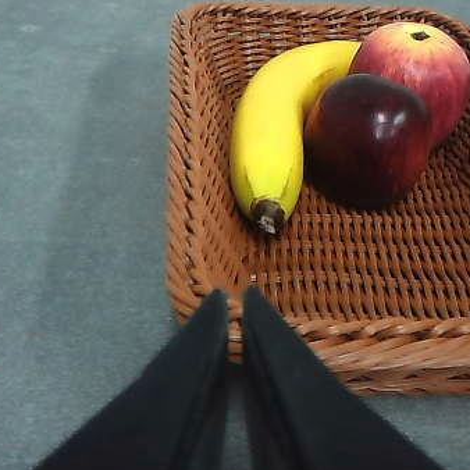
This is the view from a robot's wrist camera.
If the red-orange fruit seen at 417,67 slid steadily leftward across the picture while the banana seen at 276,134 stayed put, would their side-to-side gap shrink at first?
yes

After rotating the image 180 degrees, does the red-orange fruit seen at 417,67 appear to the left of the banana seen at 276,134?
yes

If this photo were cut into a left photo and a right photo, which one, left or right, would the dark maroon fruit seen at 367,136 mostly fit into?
right

